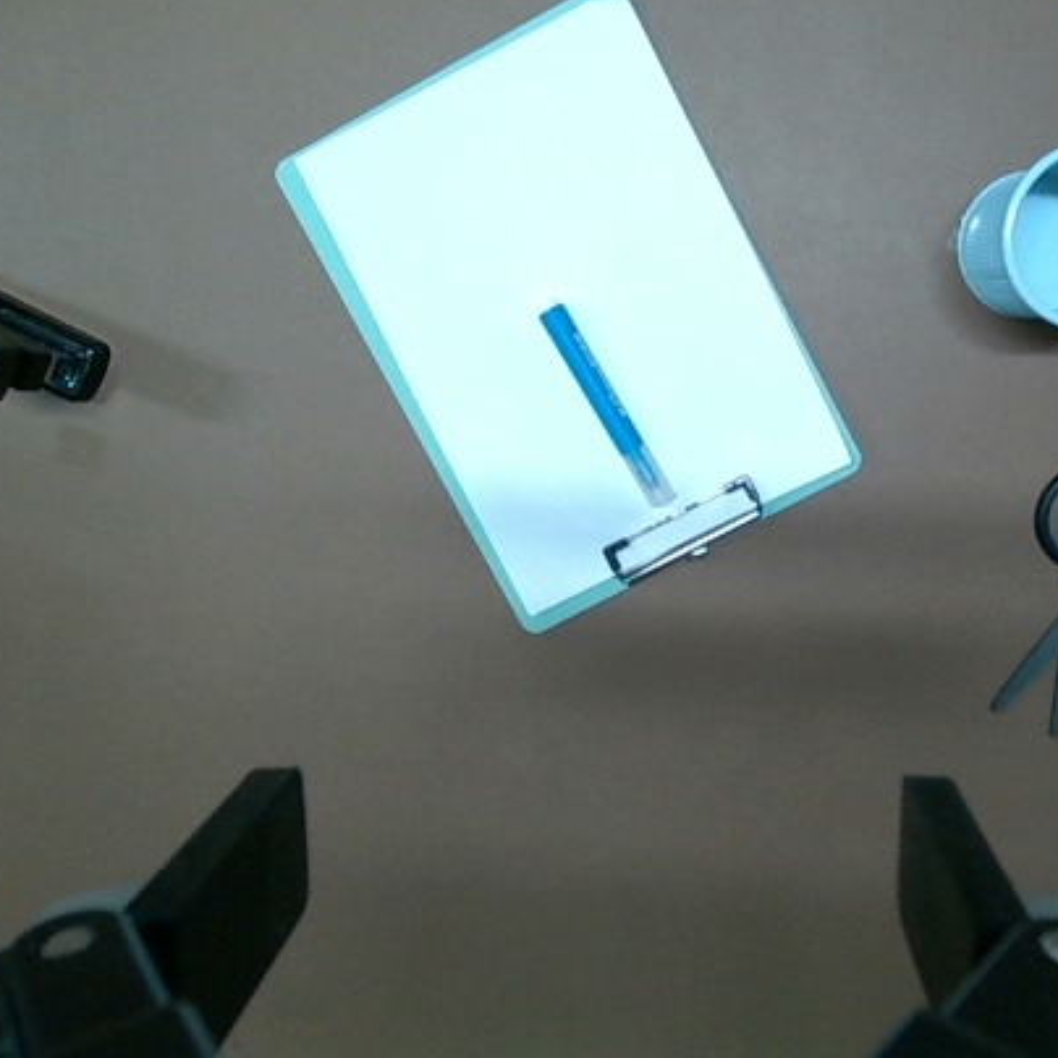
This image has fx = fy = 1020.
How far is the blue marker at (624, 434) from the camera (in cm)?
57.8
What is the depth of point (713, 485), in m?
0.585
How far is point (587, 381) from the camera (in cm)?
57.0
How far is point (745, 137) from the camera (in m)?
0.567
